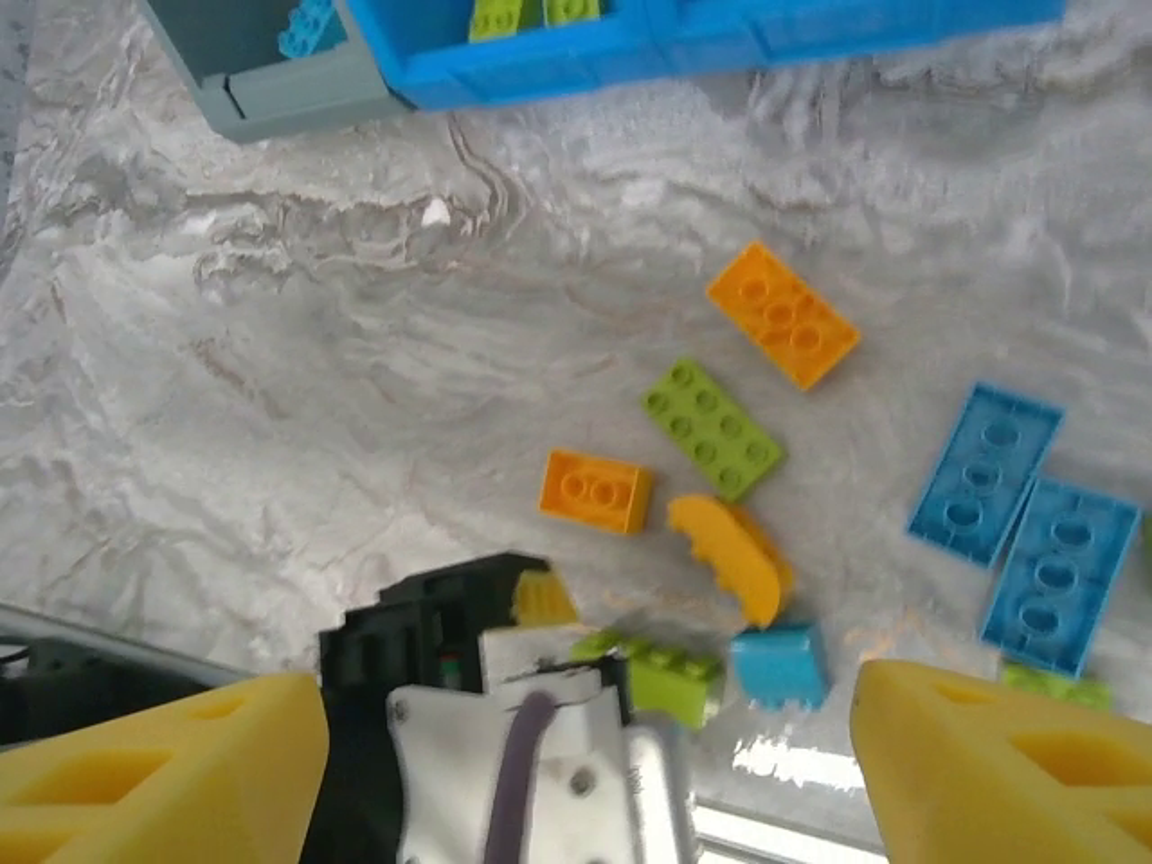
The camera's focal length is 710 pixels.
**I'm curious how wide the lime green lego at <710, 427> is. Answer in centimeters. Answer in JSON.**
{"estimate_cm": 3.1}

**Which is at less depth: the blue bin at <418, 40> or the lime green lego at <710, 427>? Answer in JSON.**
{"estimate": "lime green lego"}

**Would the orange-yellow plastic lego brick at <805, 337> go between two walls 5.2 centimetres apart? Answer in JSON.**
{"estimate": true}

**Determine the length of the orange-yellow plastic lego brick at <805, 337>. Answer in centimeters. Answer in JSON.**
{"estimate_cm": 6.2}

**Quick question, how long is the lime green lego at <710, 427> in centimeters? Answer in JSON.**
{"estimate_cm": 6.2}

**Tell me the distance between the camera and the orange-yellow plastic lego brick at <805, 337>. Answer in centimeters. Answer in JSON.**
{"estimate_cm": 29.3}

